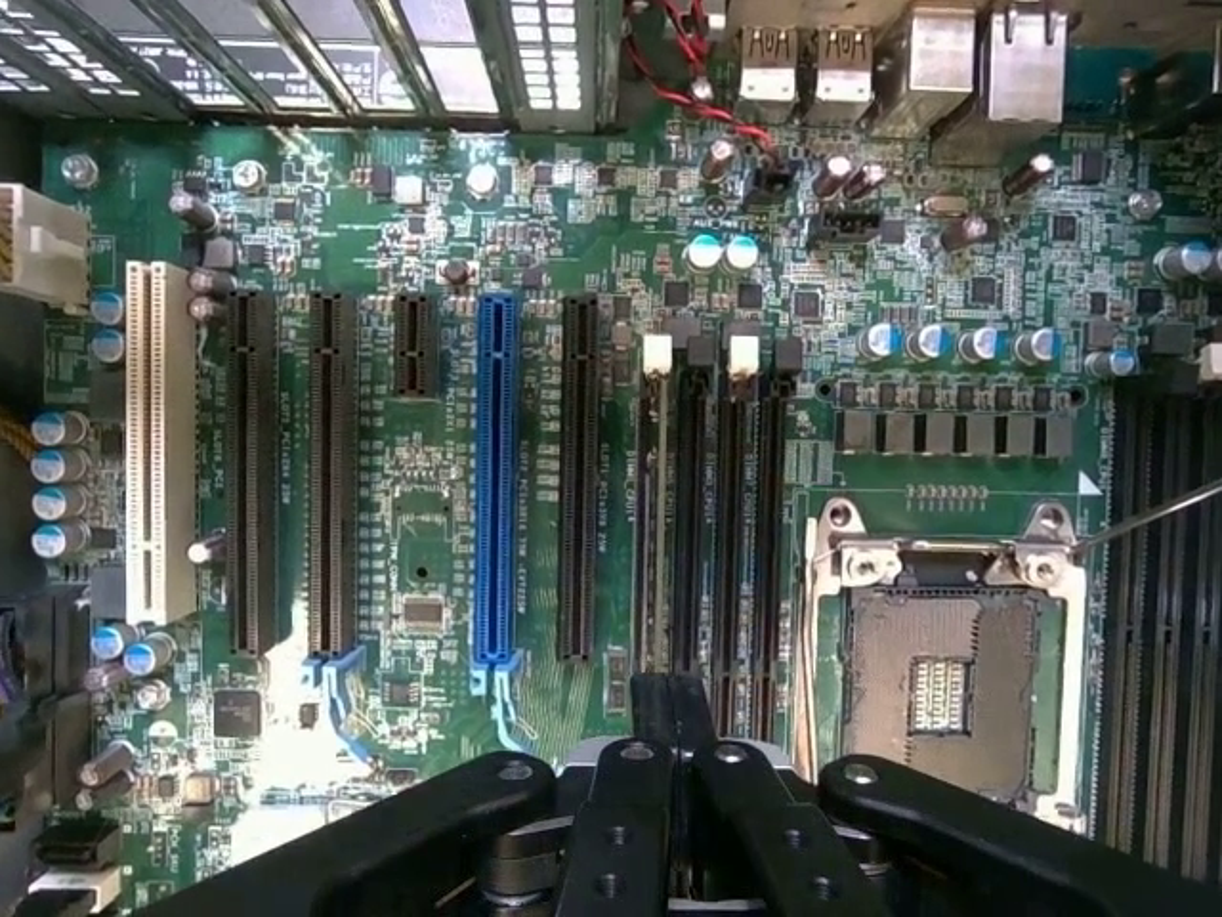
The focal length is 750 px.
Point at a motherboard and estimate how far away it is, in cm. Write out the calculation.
Location: (482, 428)
Edge pixels: (81, 517), (1109, 442)
Span in the image = sqrt((1109 - 81)^2 + (517 - 442)^2) = 1031 px
Actual span: about 26.6 cm
Distance from the camera = focal length * actual span / span in the image = 750 * 26.6 / 1031 = 19.4 cm
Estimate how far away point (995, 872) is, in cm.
8.5
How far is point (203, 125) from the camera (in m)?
0.187
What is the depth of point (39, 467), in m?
0.181
